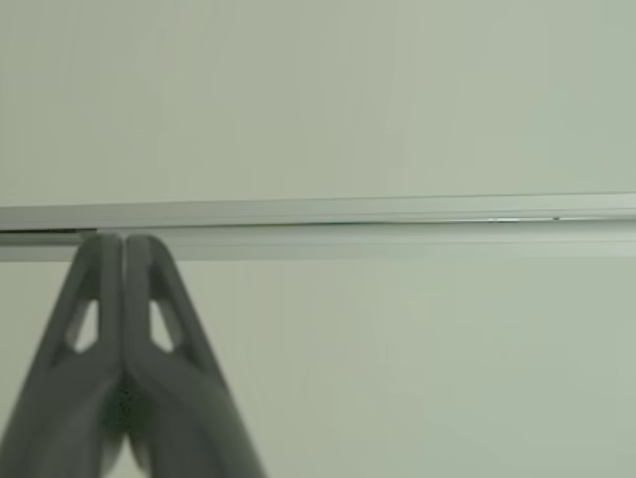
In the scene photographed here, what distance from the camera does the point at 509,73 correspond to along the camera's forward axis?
0.75 meters

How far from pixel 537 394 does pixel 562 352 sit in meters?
0.06

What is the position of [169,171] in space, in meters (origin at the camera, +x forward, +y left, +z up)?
(0.717, 0.146, 0.068)

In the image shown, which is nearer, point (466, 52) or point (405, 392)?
point (466, 52)

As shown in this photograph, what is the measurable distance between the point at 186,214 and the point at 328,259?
163 millimetres

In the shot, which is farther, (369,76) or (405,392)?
(405,392)

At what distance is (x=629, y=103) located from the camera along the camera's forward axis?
786mm

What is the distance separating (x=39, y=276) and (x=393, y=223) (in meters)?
0.38

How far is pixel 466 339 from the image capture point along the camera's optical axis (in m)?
0.89

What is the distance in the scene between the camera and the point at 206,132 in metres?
0.71

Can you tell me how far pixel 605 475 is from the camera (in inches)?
40.22

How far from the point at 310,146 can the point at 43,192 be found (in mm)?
272

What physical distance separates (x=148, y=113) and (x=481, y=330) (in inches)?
17.80

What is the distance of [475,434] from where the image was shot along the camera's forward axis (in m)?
0.96

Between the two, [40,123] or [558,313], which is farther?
[558,313]

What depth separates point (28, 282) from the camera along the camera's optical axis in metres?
0.74

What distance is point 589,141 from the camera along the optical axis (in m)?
0.80

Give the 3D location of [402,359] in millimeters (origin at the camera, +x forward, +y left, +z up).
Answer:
(887, -92, -138)

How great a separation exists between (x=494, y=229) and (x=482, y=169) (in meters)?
0.07

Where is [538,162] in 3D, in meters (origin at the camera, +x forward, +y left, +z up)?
(0.800, -0.217, 0.079)

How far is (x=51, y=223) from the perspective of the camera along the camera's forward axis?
715mm
